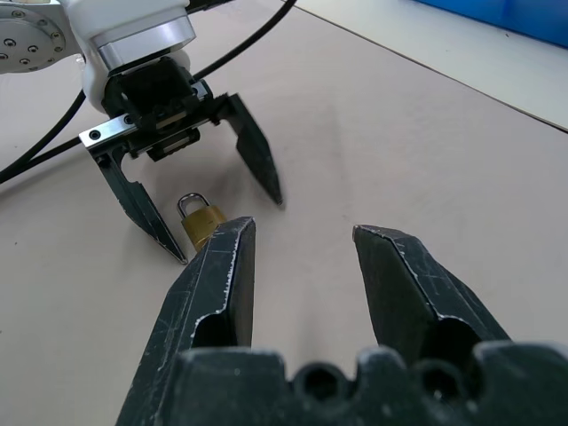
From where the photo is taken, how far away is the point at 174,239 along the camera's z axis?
200 mm

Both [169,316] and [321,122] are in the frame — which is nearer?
[169,316]

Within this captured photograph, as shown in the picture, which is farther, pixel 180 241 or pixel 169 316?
pixel 180 241

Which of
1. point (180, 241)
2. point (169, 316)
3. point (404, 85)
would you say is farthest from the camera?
point (404, 85)

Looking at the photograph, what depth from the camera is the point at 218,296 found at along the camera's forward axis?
0.06m

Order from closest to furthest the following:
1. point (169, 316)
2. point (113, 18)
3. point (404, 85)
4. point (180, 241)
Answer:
1. point (169, 316)
2. point (113, 18)
3. point (180, 241)
4. point (404, 85)

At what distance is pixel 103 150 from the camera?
19.3cm

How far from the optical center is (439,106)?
0.853 feet

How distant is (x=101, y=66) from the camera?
0.17 m

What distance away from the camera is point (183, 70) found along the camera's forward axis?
0.20 meters

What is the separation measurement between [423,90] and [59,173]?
286mm

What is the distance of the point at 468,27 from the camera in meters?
0.35

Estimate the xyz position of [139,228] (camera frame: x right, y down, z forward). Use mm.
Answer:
(-90, 10, 221)

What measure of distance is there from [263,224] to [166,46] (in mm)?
106

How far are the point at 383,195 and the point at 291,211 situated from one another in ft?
0.18

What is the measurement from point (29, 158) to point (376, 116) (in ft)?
0.86

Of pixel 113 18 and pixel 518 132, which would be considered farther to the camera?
pixel 518 132

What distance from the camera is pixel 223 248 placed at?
7.4 cm

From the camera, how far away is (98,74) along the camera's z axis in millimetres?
176

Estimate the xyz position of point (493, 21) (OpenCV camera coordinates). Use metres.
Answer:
(0.213, -0.193, 0.349)

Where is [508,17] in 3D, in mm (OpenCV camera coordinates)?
(219, -189, 333)

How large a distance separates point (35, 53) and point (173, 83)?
0.12 metres

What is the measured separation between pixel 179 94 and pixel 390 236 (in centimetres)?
15.5
